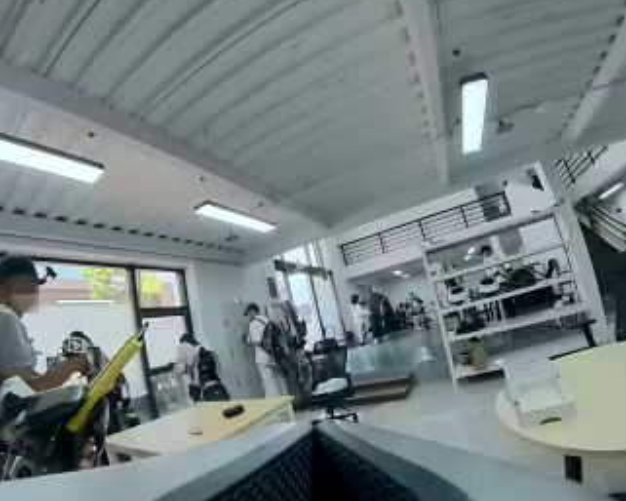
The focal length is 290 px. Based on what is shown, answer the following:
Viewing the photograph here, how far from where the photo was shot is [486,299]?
3278mm

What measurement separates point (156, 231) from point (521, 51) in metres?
4.443

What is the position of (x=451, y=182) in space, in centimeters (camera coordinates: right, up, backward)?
(201.2, 101.8, -405.5)

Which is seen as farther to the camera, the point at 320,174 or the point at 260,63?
the point at 320,174

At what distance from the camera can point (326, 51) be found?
1756mm

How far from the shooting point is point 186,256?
4.325 metres

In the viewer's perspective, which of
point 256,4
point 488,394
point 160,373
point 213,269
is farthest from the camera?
point 213,269

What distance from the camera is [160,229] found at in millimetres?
3748

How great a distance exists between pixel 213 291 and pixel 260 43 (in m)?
3.765

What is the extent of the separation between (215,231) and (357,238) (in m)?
2.572

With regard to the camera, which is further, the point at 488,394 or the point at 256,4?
the point at 488,394

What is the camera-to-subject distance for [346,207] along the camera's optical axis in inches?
179.72

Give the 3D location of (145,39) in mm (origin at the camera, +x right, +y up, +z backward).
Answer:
(-918, 1177, -1333)

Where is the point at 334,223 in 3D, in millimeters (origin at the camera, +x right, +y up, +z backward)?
(340, 438, -4681)

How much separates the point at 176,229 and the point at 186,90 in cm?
245.1

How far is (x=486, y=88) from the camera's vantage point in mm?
1798

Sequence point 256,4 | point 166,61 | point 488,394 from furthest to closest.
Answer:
point 488,394
point 166,61
point 256,4

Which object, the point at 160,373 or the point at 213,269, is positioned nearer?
the point at 160,373

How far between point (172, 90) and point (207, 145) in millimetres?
682

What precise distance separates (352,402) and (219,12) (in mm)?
4268

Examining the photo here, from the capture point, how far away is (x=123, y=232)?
3.486 m

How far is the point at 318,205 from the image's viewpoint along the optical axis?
4286 mm

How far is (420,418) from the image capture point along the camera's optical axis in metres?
2.716
